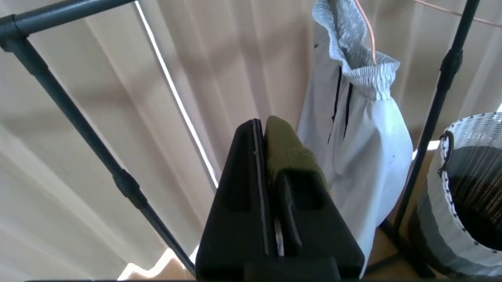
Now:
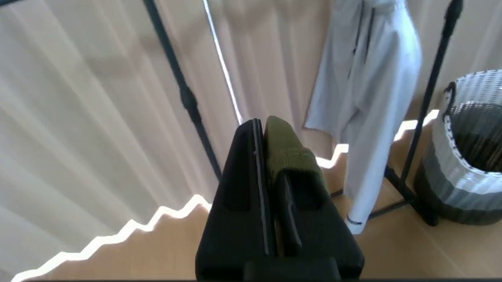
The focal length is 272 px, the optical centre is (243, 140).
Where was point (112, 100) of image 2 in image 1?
[52, 158]
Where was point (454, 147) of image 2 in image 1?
[455, 214]
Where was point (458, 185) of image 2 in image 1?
[461, 254]
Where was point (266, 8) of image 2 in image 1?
[232, 52]
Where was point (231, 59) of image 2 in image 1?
[194, 108]
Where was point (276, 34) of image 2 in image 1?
[246, 79]
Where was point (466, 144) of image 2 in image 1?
[462, 186]
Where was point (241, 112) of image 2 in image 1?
[211, 163]
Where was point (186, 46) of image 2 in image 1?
[137, 97]
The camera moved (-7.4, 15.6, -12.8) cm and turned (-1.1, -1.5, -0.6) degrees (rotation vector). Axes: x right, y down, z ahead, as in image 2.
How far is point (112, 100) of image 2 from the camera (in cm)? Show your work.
Match in image 1: (52, 158)
Lens distortion: small
Without the rotation = (52, 158) rotated by (1.1, 1.5, 0.6) degrees = (62, 151)
Parallax in y = 151 - 100 = 51 px
Pixels from centre = 151 - 140 = 11 px
Depth = (focal length * move down - pixels from centre * move ahead) / parallax = (272 * 15.6 - 11 * (-12.8)) / 51 = (4243.2 - (-140.8)) / 51 = 4384 / 51 = 86.0 cm
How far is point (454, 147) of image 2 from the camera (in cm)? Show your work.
Match in image 1: (455, 214)
Lens distortion: small
Without the rotation = (455, 214) rotated by (1.1, 1.5, 0.6) degrees = (465, 212)
Parallax in y = 212 - 147 = 65 px
Pixels from centre = 212 - 140 = 72 px
Depth = (focal length * move down - pixels from centre * move ahead) / parallax = (272 * 15.6 - 72 * (-12.8)) / 65 = (4243.2 - (-921.6)) / 65 = 5164.8 / 65 = 79.5 cm
